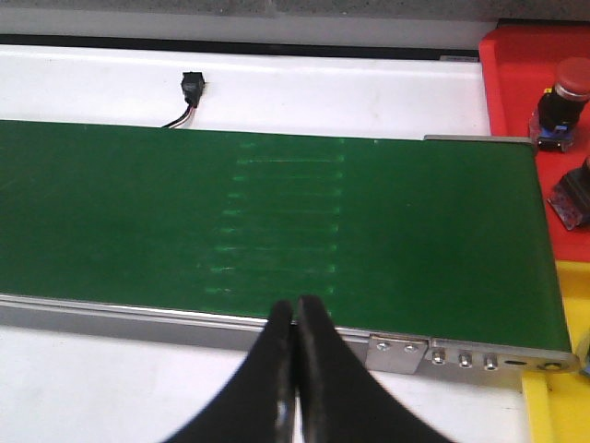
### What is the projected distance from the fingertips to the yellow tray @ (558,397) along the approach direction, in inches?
5.6in

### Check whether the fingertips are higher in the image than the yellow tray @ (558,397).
yes

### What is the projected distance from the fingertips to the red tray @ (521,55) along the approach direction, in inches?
15.2in

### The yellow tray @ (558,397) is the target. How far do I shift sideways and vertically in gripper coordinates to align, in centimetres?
right: 17.0cm, then down: 14.8cm

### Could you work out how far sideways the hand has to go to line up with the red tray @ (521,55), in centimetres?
right: 22.3cm

